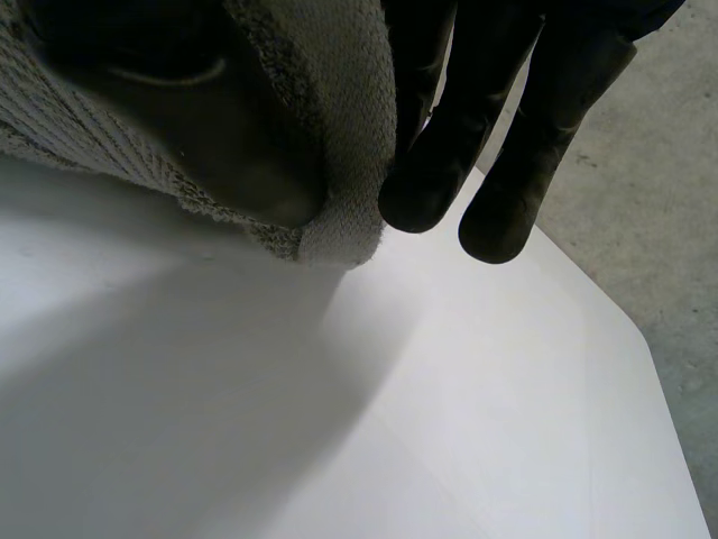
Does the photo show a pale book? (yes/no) no
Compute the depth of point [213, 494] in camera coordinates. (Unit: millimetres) 123
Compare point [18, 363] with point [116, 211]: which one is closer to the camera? point [18, 363]
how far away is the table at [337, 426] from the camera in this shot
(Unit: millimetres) 166
